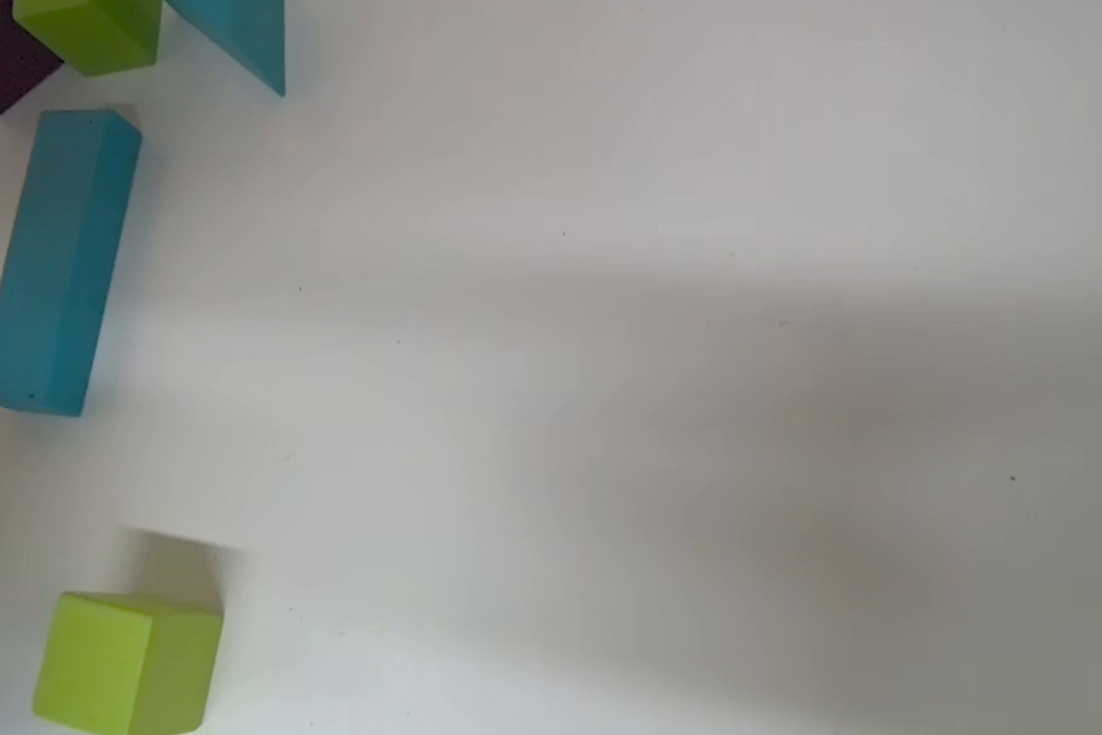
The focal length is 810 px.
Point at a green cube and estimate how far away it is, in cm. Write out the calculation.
Position in the image: (130, 649)
Endpoints: (46, 649), (207, 685)
Span in pixels = sqrt((207 - 46)^2 + (685 - 649)^2) = 165 px
Actual span: about 4.1 cm
Distance from the camera = focal length * actual span / span in pixels = 810 * 4.1 / 165 = 20.1 cm
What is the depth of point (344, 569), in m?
0.219
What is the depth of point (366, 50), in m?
0.248
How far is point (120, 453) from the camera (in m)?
0.245
